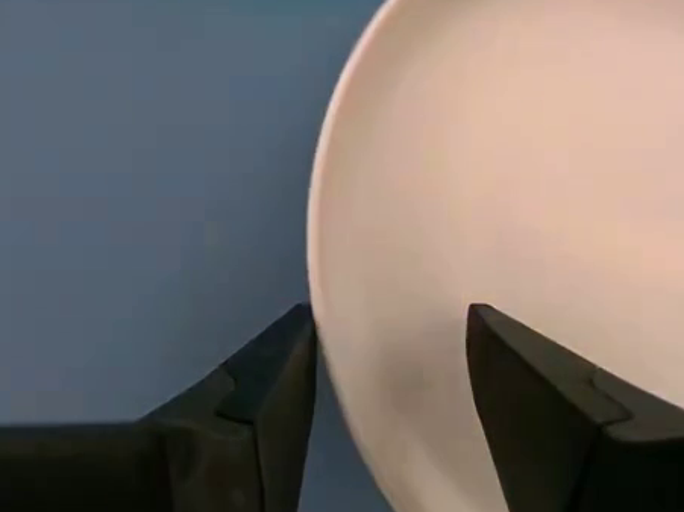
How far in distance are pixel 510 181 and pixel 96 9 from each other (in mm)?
116

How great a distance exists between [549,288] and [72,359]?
0.385ft

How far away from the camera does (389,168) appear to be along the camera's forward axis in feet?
0.386

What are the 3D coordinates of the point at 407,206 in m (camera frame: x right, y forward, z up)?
(0.016, 0.118, 0.012)

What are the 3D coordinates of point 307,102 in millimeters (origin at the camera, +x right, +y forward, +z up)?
(-9, 128, 40)

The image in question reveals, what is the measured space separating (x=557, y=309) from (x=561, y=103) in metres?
0.053

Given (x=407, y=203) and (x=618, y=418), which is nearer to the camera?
(x=618, y=418)

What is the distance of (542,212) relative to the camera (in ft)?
0.405

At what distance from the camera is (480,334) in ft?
0.326

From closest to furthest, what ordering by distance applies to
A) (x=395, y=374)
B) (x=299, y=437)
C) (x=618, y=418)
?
(x=618, y=418) → (x=299, y=437) → (x=395, y=374)

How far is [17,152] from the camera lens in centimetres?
12.2

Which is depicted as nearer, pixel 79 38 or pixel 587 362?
pixel 587 362

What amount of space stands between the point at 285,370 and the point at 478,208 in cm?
7.1

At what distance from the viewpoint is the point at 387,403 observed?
0.359 feet

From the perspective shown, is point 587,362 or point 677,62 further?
point 677,62

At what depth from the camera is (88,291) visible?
0.119 meters

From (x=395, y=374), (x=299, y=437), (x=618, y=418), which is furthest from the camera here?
(x=395, y=374)

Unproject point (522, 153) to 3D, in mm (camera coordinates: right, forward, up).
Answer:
(46, 124, 26)

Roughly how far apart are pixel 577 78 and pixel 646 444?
4.05 inches

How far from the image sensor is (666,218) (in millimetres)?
126

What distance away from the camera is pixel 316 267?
0.102m

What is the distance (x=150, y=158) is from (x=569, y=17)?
11.4 cm

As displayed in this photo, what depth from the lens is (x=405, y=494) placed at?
0.104m
